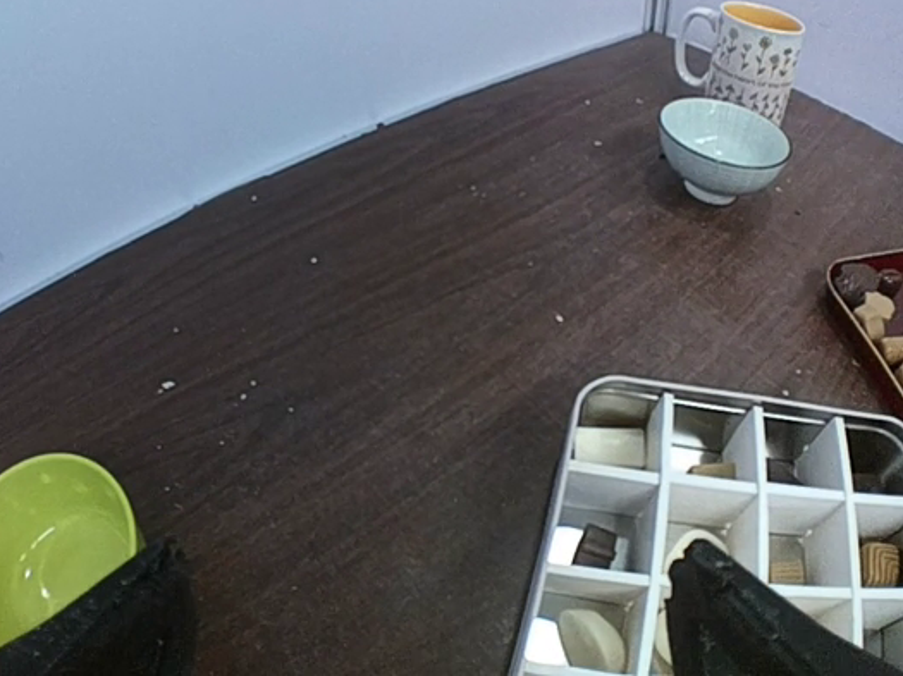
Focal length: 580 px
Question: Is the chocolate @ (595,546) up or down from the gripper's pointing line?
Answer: down

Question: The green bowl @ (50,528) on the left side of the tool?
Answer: Yes

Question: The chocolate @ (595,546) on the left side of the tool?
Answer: No

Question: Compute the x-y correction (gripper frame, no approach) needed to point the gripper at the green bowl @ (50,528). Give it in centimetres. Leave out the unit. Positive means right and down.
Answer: (-20.3, 13.6)

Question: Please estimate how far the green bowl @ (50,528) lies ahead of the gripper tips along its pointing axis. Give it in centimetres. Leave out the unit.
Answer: 10.4

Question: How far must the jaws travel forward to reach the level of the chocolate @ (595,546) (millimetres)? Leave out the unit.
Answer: 94

